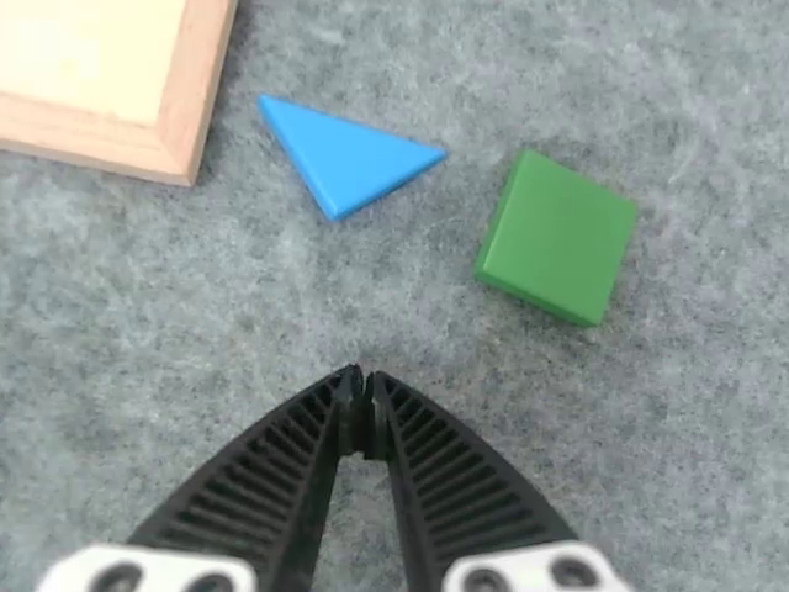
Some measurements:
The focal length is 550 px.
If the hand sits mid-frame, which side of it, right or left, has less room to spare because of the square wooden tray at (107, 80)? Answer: Left.
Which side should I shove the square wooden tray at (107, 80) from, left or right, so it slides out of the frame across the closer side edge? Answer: Right.
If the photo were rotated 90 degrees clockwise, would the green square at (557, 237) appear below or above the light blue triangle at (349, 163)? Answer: Below.
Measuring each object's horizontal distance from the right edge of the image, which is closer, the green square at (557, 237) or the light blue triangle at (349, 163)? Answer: The green square.
